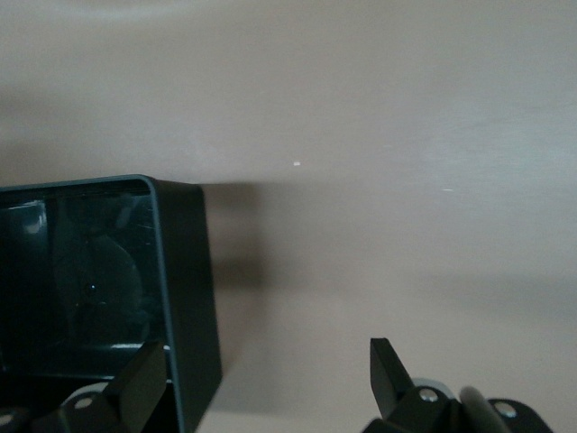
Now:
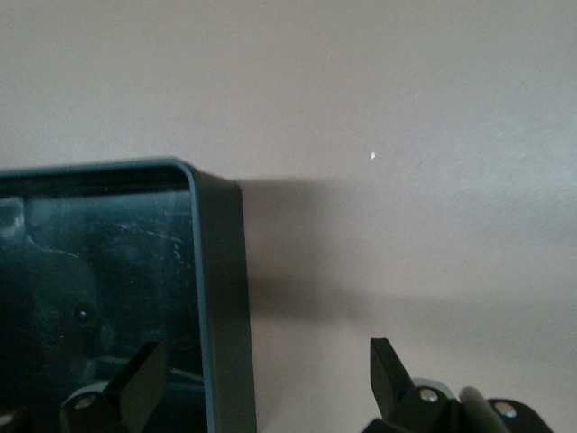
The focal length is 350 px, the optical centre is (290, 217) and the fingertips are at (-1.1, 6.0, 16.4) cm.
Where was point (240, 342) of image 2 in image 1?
[203, 313]
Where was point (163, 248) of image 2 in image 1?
[148, 236]
